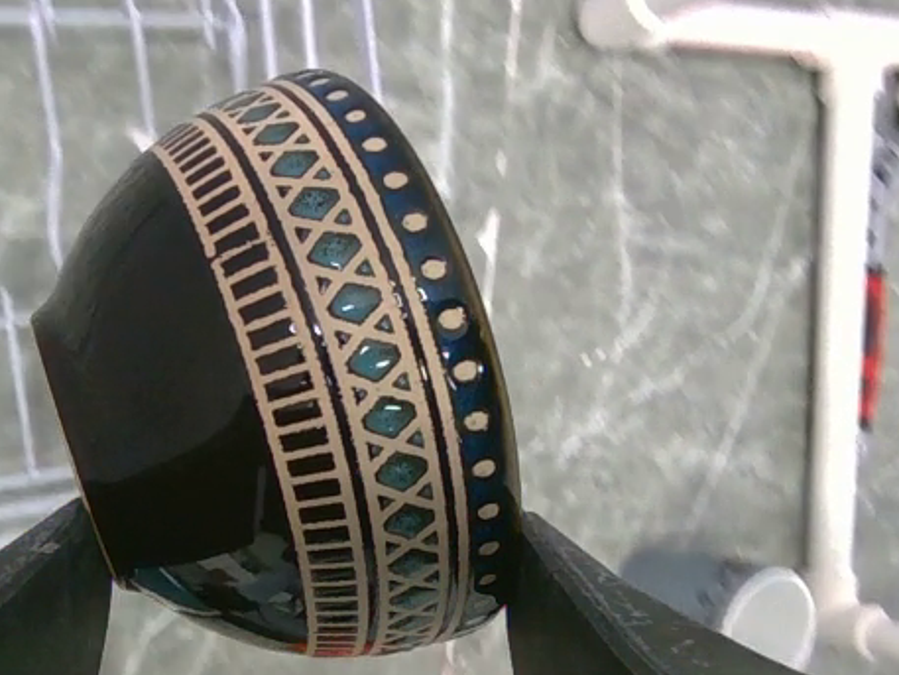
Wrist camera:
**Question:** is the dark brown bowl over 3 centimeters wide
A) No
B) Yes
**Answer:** B

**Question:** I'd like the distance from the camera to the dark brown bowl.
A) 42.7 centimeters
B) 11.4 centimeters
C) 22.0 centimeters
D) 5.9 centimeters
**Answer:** B

